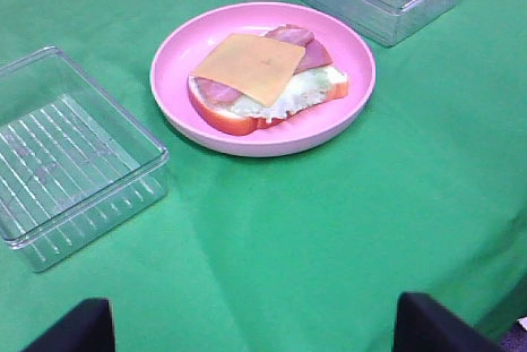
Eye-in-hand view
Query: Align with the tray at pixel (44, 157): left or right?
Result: The side of the gripper that the tray is on is the left.
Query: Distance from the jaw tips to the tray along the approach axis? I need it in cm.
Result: Along the gripper's pointing direction, the tray lies ahead of the fingertips by 37.5 cm.
